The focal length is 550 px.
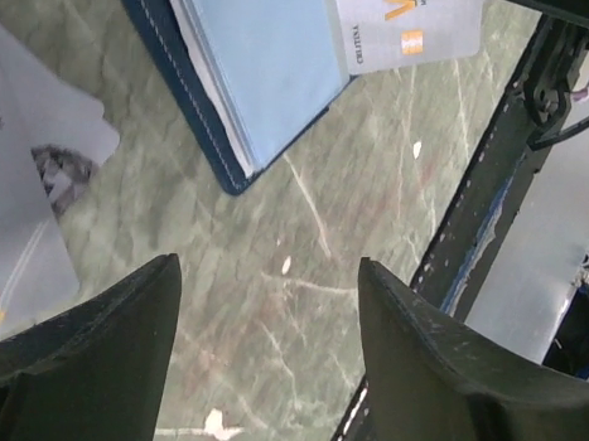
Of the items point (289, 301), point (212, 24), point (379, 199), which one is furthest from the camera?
point (379, 199)

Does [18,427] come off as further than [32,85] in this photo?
No

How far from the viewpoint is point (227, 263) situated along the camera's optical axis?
221 mm

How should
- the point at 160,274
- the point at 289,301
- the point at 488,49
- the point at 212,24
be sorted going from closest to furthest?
the point at 160,274
the point at 212,24
the point at 289,301
the point at 488,49

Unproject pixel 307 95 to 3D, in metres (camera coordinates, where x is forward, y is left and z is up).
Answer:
(0.210, -0.005, 0.049)

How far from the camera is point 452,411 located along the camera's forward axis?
0.063 metres

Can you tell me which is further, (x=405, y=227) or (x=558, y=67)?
(x=558, y=67)

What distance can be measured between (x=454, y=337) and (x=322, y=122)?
0.155 m

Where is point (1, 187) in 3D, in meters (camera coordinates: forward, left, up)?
(0.141, 0.077, 0.009)

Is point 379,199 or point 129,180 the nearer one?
point 129,180

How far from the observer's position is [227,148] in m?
0.193

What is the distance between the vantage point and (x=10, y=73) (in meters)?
0.133

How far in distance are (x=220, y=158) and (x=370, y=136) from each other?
97 mm

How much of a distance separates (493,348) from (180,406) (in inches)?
6.89

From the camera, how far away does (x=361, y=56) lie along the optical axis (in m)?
0.220

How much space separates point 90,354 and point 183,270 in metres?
0.122

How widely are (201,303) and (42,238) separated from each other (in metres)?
0.077

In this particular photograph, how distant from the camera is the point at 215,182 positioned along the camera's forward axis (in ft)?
0.656

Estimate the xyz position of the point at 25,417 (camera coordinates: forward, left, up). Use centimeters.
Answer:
(6.3, 3.1, -2.3)

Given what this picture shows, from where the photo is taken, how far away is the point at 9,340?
0.088 m

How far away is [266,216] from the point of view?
229 millimetres

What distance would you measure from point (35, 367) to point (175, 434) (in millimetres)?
178

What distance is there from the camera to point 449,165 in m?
0.341
